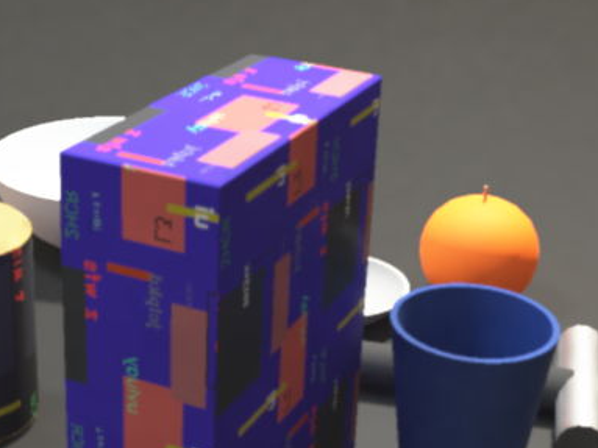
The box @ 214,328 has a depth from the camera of 17.5 inches.
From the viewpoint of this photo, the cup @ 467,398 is 22.0 inches away.
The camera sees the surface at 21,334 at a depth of 24.6 inches.
